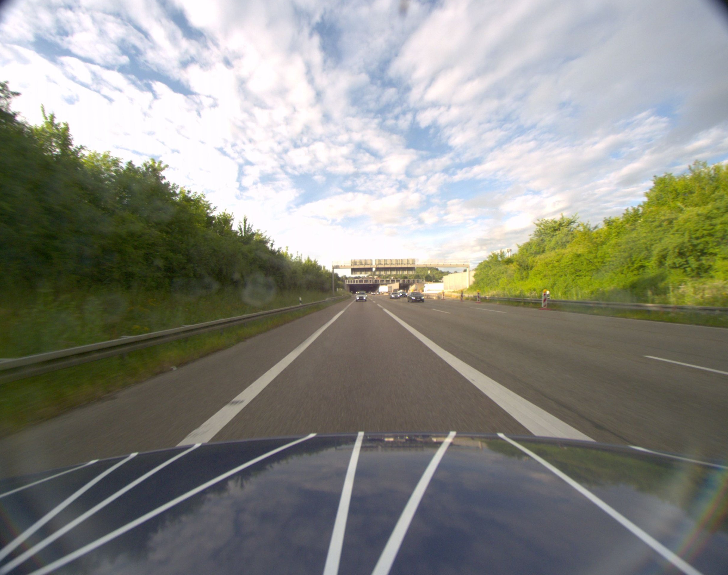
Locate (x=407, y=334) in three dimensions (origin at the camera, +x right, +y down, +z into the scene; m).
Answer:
(1.61, 1.77, 10.09)

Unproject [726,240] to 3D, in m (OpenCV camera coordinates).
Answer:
(21.67, -2.75, 16.59)

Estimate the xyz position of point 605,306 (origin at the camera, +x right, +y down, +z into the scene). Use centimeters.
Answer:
(1381, 112, 1570)

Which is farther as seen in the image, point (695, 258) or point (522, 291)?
point (522, 291)

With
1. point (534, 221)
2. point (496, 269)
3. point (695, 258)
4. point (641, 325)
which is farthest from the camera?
point (534, 221)

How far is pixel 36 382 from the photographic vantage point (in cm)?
382

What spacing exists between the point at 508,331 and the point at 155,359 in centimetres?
1092

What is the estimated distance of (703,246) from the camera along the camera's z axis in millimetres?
16982

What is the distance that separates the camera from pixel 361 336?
1003 cm

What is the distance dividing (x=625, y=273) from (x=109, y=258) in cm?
3124

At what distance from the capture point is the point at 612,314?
14935 millimetres

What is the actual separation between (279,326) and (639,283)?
78.9 ft

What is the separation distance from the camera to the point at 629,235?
21613 mm

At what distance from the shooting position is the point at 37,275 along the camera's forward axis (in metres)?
8.54

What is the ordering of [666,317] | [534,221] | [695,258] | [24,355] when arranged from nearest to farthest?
[24,355], [666,317], [695,258], [534,221]

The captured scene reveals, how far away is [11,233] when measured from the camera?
660 centimetres

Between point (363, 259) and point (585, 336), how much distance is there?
55.8 metres

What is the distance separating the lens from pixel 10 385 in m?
3.55

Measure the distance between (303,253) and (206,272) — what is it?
125ft

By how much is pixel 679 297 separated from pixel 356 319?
18.4 meters

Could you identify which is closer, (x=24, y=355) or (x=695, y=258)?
(x=24, y=355)

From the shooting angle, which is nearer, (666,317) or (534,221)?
(666,317)

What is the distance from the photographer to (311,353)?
7.54m
